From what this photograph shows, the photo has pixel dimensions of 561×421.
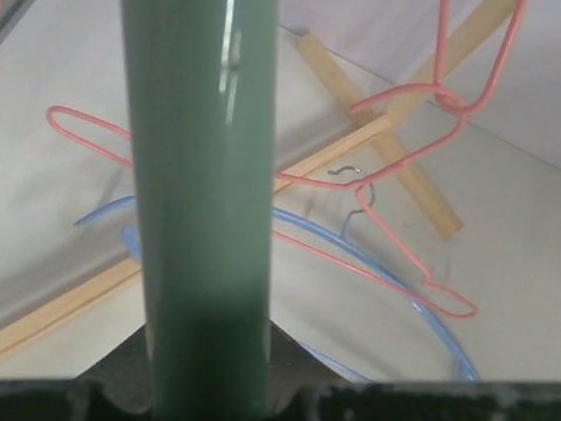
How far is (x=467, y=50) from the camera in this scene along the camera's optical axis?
1.579 ft

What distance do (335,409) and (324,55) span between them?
0.62m

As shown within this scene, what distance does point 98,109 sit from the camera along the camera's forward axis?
0.50m

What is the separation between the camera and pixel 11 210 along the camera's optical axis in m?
0.43

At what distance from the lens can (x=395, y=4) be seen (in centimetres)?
57.6

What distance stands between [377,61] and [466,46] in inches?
6.66

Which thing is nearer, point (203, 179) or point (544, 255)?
point (203, 179)

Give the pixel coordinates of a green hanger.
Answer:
(198, 144)

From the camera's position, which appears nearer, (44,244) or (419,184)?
(44,244)

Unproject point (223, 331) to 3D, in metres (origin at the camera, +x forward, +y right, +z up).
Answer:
(0.062, -0.007, -0.014)

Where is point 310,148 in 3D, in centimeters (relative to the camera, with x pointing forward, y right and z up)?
(57.5, 3.0, 6.6)

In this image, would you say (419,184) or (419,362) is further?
(419,184)

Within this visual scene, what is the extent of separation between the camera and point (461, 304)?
0.57m

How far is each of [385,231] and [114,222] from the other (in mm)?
275

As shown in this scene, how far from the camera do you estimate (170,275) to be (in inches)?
2.34

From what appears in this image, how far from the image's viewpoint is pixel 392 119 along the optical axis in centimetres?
57.4

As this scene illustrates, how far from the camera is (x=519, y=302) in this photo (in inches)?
23.40

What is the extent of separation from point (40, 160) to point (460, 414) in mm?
487
